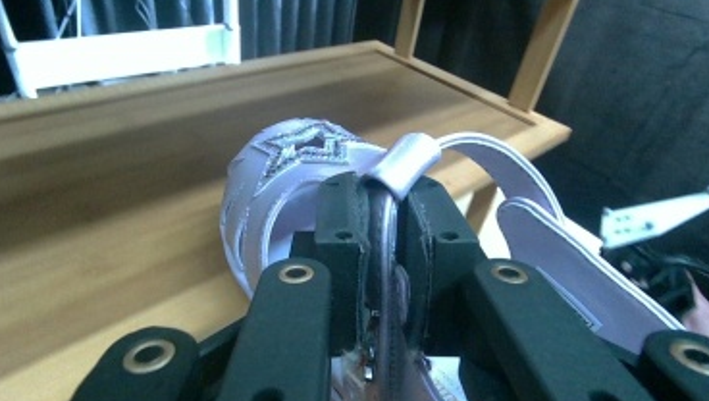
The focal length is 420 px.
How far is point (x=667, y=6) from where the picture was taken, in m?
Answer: 1.033 m.
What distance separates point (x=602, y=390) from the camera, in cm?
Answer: 5.1 cm.
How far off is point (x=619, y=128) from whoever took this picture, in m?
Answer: 1.184 m.
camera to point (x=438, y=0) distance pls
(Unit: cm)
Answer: 147.2 cm.
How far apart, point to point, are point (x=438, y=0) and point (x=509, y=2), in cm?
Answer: 26.7 cm.
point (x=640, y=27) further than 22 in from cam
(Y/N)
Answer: Y.
